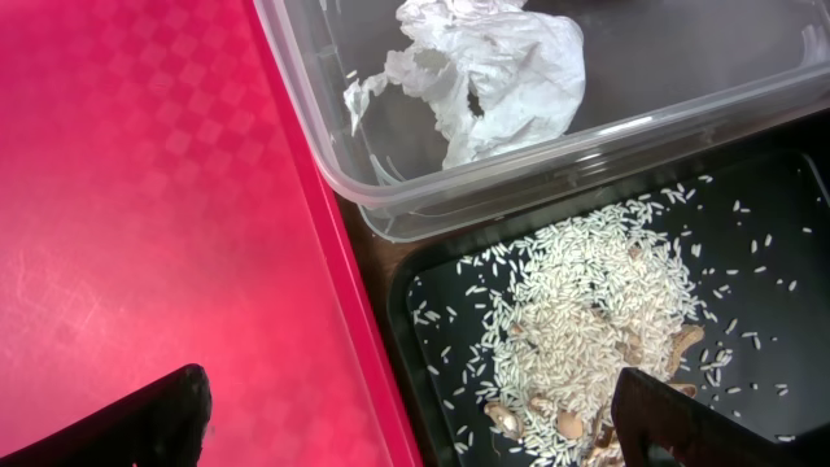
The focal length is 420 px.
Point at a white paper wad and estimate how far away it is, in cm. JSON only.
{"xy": [480, 71], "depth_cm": 17.9}
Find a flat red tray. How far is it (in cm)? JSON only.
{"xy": [154, 195], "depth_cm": 22.3}
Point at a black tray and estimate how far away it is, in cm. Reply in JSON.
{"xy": [778, 222], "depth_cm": 23.3}
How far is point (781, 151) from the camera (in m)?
0.239
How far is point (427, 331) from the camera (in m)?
0.217
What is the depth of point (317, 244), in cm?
22.2
